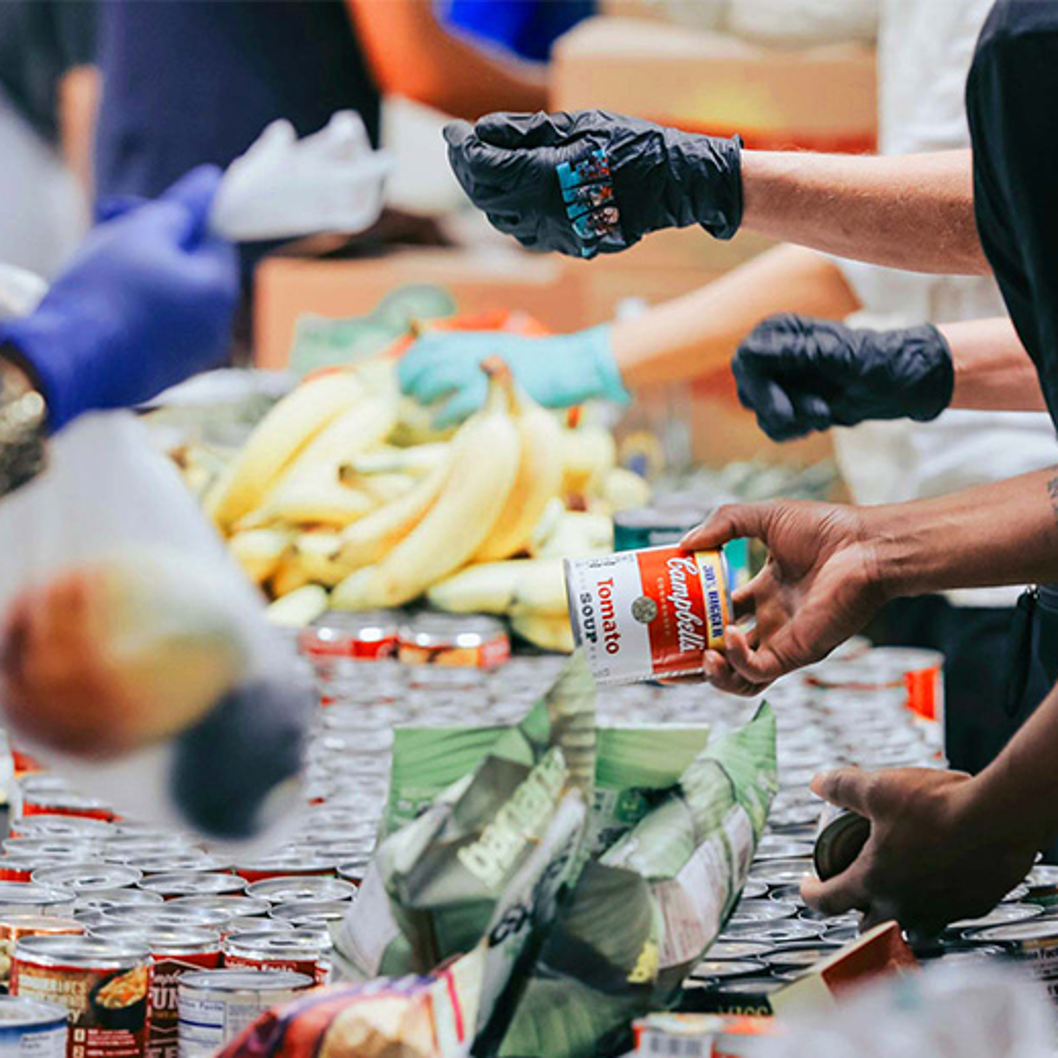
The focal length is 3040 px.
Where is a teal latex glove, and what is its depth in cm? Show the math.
Location: (527, 360)
Edge pixels: (399, 372), (615, 366)
Size in pixels = √((615 - 399)² + (372 - 366)²) = 216 px
True size ≈ 21.2 cm
Distance from the camera = focal length × true size / size in pixels = 3040 × 21.2 / 216 = 298.4 cm
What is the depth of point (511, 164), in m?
1.986
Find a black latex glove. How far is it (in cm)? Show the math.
Location: (595, 178)
Edge pixels: (448, 162), (744, 190)
Size in pixels = √((744 - 448)² + (190 - 162)²) = 297 px
True size ≈ 19.7 cm
Distance from the camera = focal length × true size / size in pixels = 3040 × 19.7 / 297 = 201.6 cm
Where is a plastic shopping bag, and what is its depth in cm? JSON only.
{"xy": [139, 617], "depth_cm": 165.6}
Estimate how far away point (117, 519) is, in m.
1.670
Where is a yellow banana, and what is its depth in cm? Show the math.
Location: (458, 501)
Edge pixels: (395, 607), (513, 385)
Size in pixels = √((513 - 395)² + (607 - 385)²) = 251 px
True size ≈ 22.6 cm
Distance from the camera = focal length × true size / size in pixels = 3040 × 22.6 / 251 = 273.7 cm
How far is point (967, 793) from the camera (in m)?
1.777
